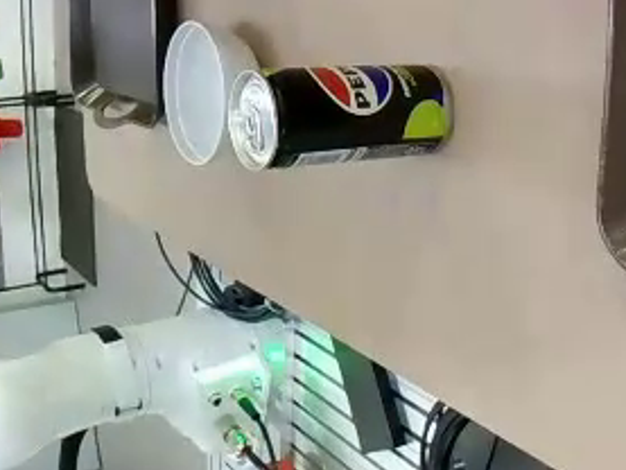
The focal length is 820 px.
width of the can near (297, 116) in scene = 4.9 cm.
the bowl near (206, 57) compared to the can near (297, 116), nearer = The can.
